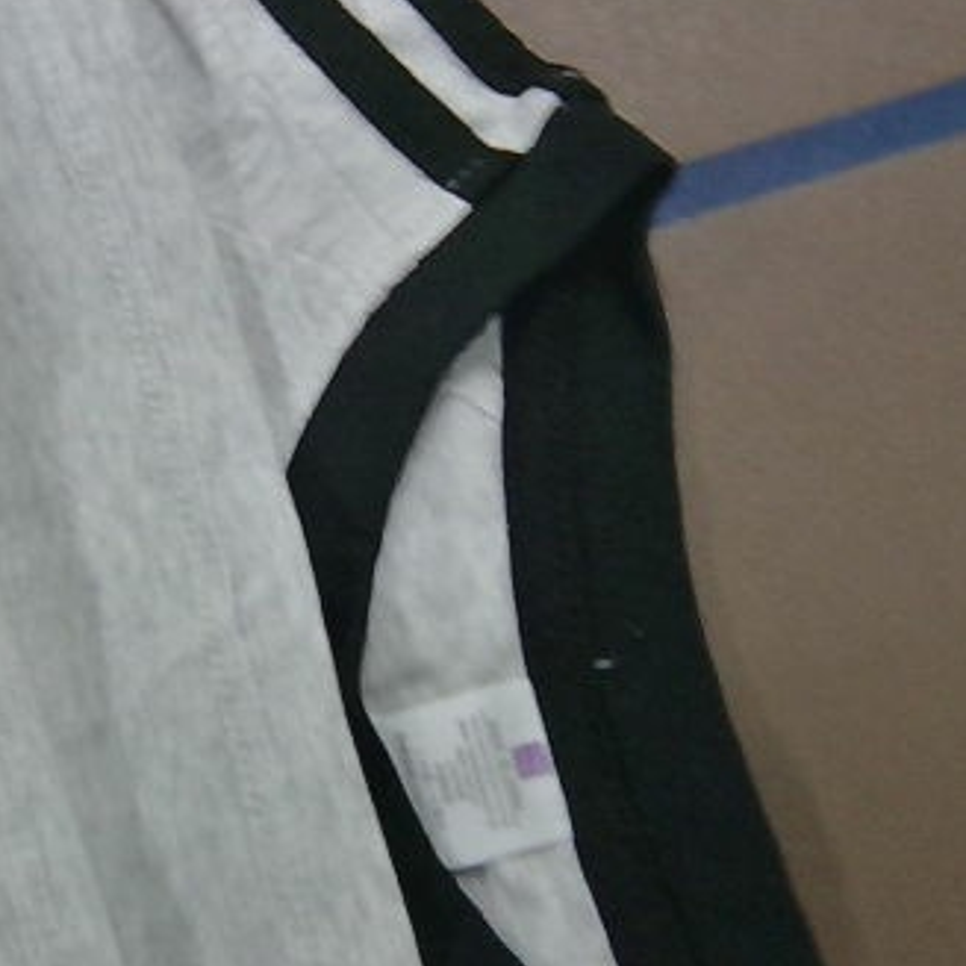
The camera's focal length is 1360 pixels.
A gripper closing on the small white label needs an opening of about two centimetres.
